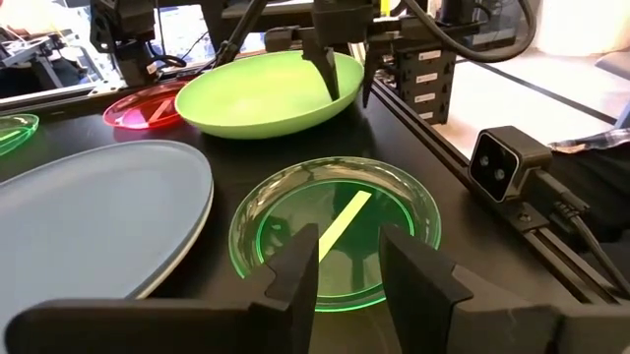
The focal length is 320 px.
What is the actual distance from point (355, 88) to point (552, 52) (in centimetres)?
284.9

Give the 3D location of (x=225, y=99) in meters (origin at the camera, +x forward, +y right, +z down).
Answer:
(0.446, -0.129, -0.113)

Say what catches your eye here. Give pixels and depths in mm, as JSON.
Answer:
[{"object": "striped small green plate", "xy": [335, 231], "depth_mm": 243}]

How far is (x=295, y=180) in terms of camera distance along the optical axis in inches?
11.00

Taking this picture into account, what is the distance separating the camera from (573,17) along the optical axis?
2228mm

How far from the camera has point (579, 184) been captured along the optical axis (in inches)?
18.13

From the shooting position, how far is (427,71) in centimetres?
61.4

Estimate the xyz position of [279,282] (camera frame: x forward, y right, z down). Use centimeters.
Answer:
(6.4, -0.8, 2.1)

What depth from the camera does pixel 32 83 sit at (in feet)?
5.519

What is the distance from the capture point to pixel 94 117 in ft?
1.611

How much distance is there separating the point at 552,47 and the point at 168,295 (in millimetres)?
3092

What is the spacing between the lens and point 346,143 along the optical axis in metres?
0.348

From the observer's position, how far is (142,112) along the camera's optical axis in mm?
472

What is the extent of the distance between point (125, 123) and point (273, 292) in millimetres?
484

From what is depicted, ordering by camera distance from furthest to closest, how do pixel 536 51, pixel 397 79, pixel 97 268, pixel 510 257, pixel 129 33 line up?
pixel 536 51 → pixel 397 79 → pixel 129 33 → pixel 97 268 → pixel 510 257

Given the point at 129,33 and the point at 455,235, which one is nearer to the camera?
the point at 455,235

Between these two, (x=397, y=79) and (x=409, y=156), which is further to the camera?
(x=397, y=79)

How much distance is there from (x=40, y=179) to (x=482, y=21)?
72.5 cm
